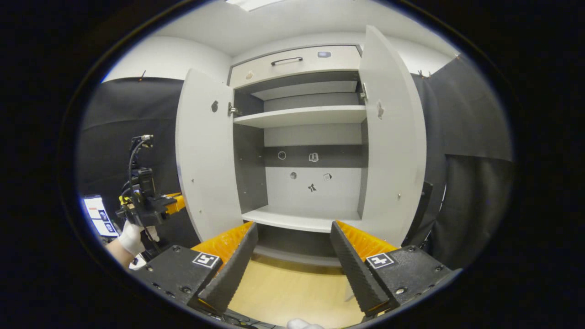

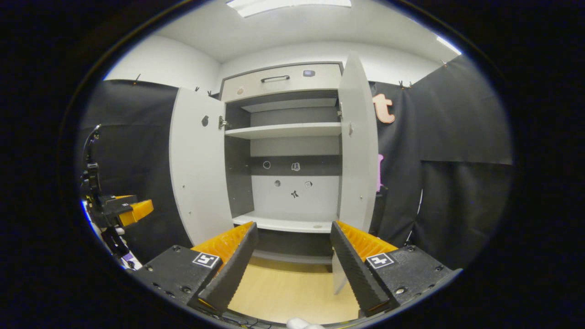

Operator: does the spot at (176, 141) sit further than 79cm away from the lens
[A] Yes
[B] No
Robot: [B] No
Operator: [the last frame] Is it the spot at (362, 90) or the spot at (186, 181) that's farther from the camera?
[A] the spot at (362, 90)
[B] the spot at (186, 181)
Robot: [B] the spot at (186, 181)
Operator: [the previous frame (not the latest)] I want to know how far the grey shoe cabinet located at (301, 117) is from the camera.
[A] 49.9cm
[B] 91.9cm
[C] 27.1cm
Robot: [A] 49.9cm
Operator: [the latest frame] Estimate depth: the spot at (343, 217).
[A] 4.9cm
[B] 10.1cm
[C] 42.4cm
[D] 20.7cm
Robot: [C] 42.4cm
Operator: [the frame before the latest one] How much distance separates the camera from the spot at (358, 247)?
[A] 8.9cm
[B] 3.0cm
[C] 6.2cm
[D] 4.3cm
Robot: [A] 8.9cm
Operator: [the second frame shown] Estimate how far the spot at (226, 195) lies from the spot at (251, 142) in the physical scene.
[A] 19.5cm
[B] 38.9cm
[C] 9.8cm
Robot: [B] 38.9cm
